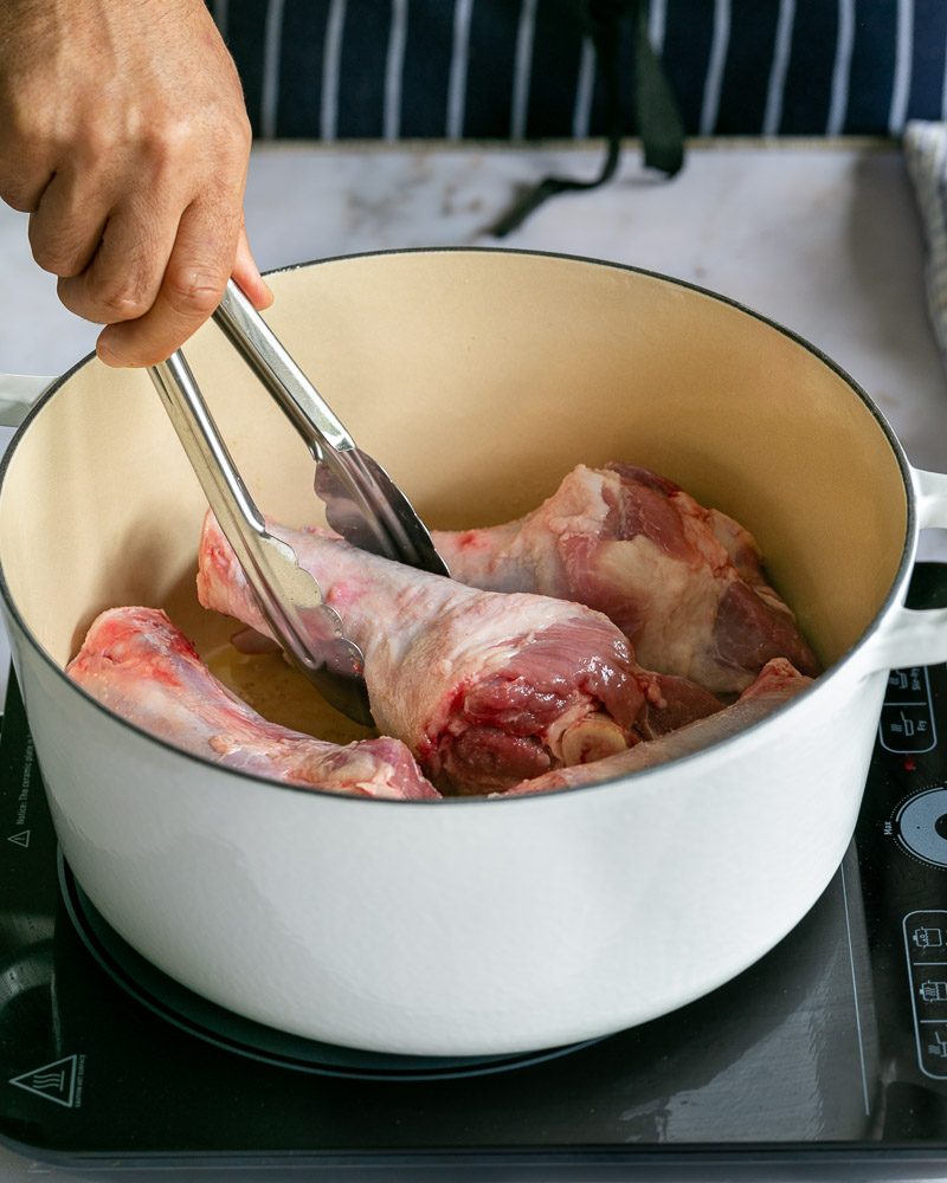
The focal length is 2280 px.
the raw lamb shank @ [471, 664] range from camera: 0.687m.
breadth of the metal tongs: 0.052m.
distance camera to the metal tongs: 0.753m.
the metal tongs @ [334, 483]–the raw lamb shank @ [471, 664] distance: 0.099m.
